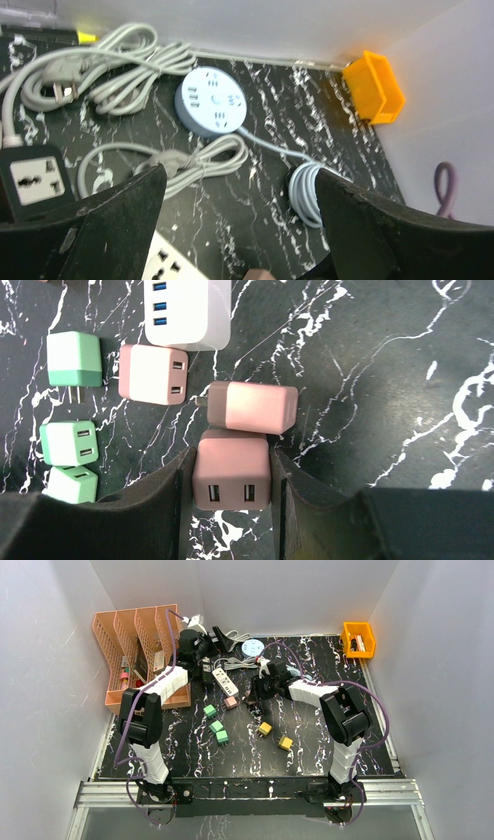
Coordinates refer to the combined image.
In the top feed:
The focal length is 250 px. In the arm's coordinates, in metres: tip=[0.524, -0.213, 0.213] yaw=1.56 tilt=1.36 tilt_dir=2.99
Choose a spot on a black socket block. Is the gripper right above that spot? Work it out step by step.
Black socket block: at (35, 180)
Where the gripper would land: (147, 216)
Gap right in the picture ≈ -0.110 m
Gap up in the picture ≈ 0.012 m
Picture right, in the arm's axes = (cos(yaw), sin(yaw)) = (cos(1.56), sin(1.56)) = (0.011, 1.000)
Picture up, in the arm's axes = (-sin(yaw), cos(yaw)) = (-1.000, 0.011)
Move = gap right × picture right + gap up × picture up = -0.110 × (0.011, 1.000) + 0.012 × (-1.000, 0.011) = (-0.013, -0.110) m
Target = tip + move = (0.524, -0.213) + (-0.013, -0.110) = (0.511, -0.323) m
Length of the move = √((-0.013)² + (-0.110)²) = 0.111 m
Lined up (within 0.02 m)? 0.111 ≥ 0.02, so no
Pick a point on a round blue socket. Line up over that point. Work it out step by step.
Round blue socket: at (210, 102)
Where the gripper would land: (147, 216)
Gap right in the picture ≈ 0.055 m
Gap up in the picture ≈ 0.164 m
Picture right, in the arm's axes = (cos(yaw), sin(yaw)) = (cos(1.56), sin(1.56)) = (0.011, 1.000)
Picture up, in the arm's axes = (-sin(yaw), cos(yaw)) = (-1.000, 0.011)
Move = gap right × picture right + gap up × picture up = 0.055 × (0.011, 1.000) + 0.164 × (-1.000, 0.011) = (-0.163, 0.057) m
Target = tip + move = (0.524, -0.213) + (-0.163, 0.057) = (0.361, -0.156) m
Length of the move = √((-0.163)² + 0.057²) = 0.173 m
Already lined up (within 0.02 m)? 0.173 ≥ 0.02, so no
